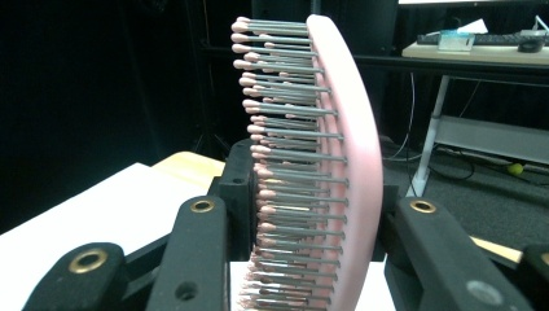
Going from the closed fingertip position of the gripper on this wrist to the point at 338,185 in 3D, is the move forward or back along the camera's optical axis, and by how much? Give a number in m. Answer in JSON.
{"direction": "back", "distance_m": 0.034}

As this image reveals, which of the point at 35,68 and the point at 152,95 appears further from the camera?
the point at 152,95

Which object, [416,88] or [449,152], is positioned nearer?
[416,88]

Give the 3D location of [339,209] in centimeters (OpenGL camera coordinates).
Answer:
(1.8, -1.5, -7.9)

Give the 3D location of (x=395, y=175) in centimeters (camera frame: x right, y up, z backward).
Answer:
(68.7, -11.6, -158.8)

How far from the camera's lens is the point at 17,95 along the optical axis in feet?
2.877

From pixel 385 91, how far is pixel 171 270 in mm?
1609

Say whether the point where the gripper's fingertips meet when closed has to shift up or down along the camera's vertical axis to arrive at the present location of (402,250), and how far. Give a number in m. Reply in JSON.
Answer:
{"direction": "down", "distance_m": 0.018}

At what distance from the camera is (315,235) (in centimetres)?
8.4

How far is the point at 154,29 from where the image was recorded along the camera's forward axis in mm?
1214

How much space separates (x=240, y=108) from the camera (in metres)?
1.391

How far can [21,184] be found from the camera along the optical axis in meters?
0.937

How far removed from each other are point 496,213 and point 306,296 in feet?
5.505

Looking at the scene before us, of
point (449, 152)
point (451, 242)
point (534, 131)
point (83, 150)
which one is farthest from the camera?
point (449, 152)

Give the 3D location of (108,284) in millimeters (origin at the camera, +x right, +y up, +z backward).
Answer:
(-32, -25, -53)

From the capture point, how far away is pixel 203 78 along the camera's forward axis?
4.455 feet

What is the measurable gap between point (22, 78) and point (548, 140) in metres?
2.009

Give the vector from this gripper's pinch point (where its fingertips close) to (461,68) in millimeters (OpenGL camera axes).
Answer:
(516, 250, -670)

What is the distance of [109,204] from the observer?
1.314 ft

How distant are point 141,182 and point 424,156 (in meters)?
1.405

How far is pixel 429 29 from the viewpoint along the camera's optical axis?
1449 millimetres

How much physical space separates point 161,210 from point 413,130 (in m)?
1.444

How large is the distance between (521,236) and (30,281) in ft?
5.426

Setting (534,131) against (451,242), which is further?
(534,131)

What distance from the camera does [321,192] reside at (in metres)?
0.088

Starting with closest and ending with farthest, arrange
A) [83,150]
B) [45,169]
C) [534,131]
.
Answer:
[45,169] < [83,150] < [534,131]

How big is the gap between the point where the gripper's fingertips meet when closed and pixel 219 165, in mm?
427
